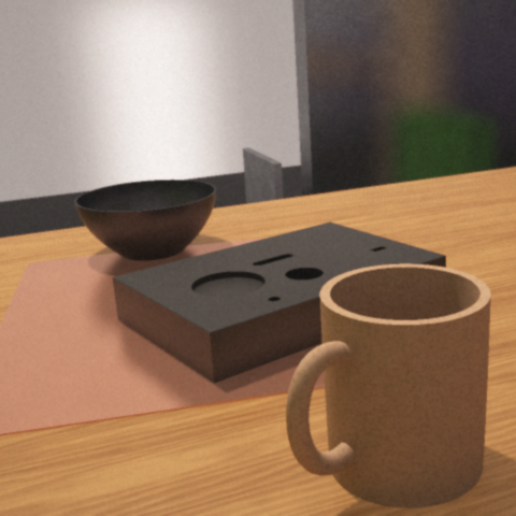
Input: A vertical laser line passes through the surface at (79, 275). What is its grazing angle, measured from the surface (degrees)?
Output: 90
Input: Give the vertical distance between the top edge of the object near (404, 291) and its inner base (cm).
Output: 9
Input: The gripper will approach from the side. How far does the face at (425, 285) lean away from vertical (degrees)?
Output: 0
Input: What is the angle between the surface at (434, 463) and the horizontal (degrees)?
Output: 89
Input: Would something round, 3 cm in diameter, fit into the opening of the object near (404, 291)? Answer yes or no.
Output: yes
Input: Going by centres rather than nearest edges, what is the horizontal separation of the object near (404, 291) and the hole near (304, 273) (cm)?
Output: 20
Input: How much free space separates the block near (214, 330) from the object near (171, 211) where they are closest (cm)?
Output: 8
